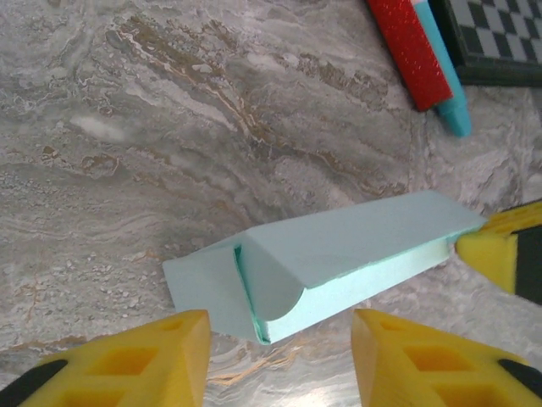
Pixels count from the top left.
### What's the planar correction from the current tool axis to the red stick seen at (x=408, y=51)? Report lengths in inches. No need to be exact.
Right 6 in, up 3 in.

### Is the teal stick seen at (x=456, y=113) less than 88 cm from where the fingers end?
Yes.

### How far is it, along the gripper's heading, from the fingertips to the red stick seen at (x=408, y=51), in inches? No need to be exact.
About 14 in.

